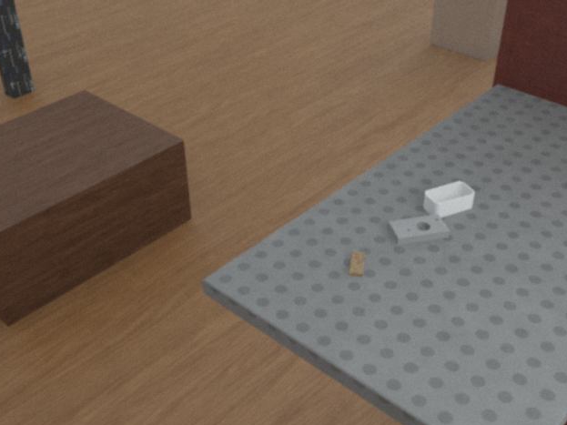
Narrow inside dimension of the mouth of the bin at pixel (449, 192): 39 mm
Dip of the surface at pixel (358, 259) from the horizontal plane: 0°
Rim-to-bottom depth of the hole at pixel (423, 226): 11 mm
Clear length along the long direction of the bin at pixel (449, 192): 74 mm
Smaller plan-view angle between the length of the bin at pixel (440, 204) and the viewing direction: 66°
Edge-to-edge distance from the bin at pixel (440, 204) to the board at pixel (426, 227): 7 mm
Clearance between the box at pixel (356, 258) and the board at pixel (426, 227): 60 mm
